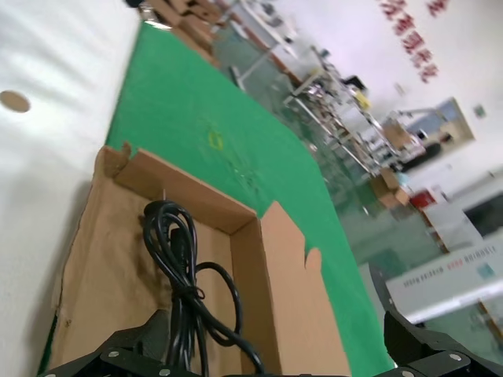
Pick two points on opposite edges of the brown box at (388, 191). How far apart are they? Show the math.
True size ≈ 58.1 cm
Opposite edges: (379, 176), (398, 205)
Size in pixels = √((398 − 379)² + (205 − 176)²) = 35 px
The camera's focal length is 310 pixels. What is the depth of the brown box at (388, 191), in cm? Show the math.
Distance from the camera = focal length × true size ÷ size in pixels = 310 × 58.1 ÷ 35 = 514.6 cm
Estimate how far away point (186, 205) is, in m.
0.368
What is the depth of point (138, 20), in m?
0.609
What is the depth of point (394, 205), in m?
5.257
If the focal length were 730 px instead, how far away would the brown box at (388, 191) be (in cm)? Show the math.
Distance from the camera = focal length × true size ÷ size in pixels = 730 × 58.1 ÷ 35 = 1211.8 cm
